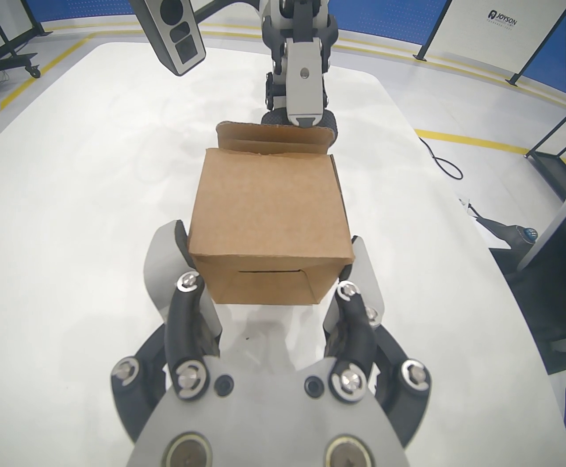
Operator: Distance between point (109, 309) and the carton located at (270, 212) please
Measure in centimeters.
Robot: Around 14.1 centimeters, point to point.
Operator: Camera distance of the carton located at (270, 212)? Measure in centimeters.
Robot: The camera is 10.7 centimeters from the carton located at (270, 212).
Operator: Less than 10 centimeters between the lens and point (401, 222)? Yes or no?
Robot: no
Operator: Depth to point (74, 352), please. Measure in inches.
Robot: Estimated at 5.2 inches.
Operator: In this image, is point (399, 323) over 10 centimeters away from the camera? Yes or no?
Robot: yes
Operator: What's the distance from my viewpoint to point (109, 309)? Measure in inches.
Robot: That's 5.9 inches.
